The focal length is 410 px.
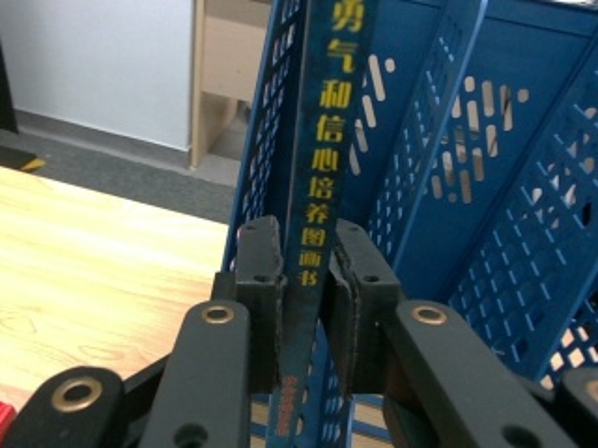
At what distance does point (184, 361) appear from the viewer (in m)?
0.06

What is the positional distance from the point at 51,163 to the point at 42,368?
4.786 ft

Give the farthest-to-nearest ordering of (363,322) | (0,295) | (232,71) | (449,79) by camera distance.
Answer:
(232,71)
(0,295)
(449,79)
(363,322)

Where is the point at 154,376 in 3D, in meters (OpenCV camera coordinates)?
(-0.024, 0.025, 0.065)

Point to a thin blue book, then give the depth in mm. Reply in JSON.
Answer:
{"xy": [316, 140], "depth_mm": 64}

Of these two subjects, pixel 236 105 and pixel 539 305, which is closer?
pixel 539 305

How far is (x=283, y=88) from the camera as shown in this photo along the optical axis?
23.9 cm

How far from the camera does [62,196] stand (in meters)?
0.43

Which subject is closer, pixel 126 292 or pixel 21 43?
pixel 126 292

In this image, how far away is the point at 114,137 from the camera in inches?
62.19

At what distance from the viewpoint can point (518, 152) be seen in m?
0.28

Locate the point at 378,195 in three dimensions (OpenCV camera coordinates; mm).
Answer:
(57, -21, 300)

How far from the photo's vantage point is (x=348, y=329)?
0.08 m

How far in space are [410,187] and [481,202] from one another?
0.12m

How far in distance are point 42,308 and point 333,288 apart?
0.32 metres

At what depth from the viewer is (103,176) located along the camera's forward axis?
146.8 cm

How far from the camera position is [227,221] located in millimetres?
1405

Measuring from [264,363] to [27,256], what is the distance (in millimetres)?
369
